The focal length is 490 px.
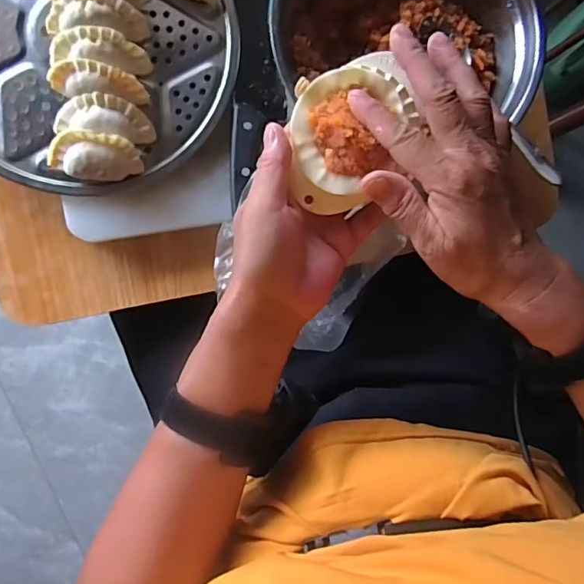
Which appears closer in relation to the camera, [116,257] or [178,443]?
[178,443]

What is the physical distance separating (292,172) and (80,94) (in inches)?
8.53

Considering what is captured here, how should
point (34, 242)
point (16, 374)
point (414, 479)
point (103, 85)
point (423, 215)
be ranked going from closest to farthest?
1. point (423, 215)
2. point (414, 479)
3. point (103, 85)
4. point (34, 242)
5. point (16, 374)

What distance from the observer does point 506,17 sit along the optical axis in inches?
17.34

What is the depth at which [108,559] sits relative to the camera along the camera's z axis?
0.299m

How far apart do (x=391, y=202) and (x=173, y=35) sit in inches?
11.16

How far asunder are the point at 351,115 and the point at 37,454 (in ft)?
3.275

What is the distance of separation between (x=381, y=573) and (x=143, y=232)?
0.344 meters

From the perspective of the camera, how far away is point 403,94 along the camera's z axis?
12.21 inches

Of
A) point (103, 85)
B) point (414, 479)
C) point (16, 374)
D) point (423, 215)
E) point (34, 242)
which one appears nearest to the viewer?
point (423, 215)

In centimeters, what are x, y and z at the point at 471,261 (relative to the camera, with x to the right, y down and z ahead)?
(10.5, -1.8, 28.0)

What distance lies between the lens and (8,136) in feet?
1.440

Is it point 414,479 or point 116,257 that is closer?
point 414,479

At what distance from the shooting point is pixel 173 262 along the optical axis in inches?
18.58

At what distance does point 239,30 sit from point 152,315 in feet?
0.934

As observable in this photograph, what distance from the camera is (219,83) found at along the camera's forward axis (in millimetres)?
445

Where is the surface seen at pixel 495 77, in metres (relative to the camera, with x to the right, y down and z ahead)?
(0.187, -0.196, 0.445)

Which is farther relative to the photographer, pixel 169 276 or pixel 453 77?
pixel 169 276

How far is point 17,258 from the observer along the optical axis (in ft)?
1.521

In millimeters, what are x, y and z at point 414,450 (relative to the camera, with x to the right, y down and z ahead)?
(87, 111, 336)

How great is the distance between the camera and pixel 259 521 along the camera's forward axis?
0.339m

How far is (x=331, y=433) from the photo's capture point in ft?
1.140

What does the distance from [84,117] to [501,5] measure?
381 mm
